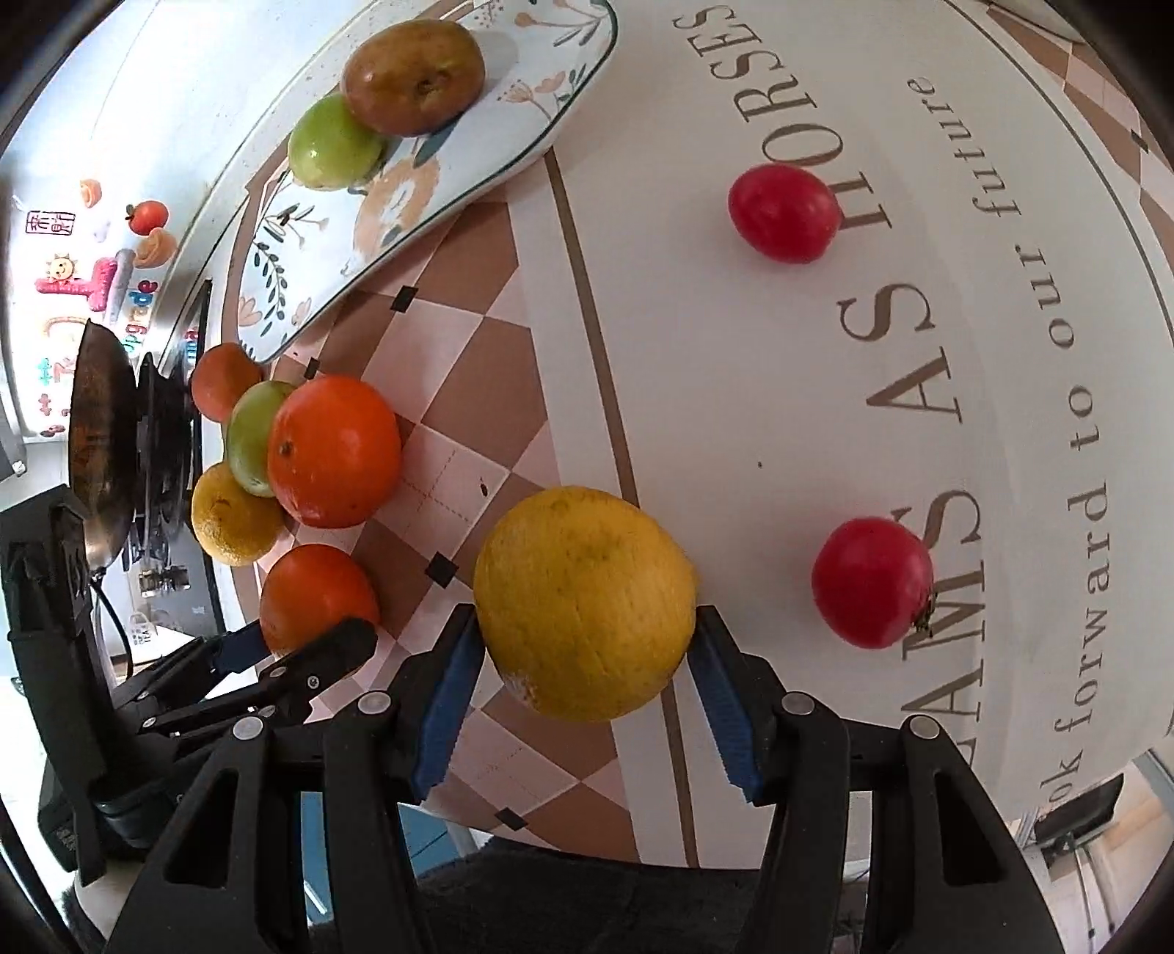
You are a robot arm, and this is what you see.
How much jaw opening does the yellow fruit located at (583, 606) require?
2.2 inches
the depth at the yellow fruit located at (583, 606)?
3.6 inches
